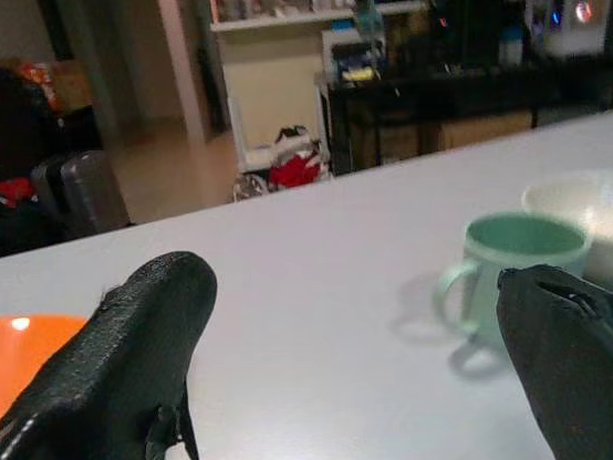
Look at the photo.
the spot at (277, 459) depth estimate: 27.0 cm
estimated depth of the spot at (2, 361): 33.0 cm
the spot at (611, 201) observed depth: 43.7 cm
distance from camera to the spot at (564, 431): 7.5 cm
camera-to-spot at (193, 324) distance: 8.9 cm
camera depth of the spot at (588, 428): 6.9 cm
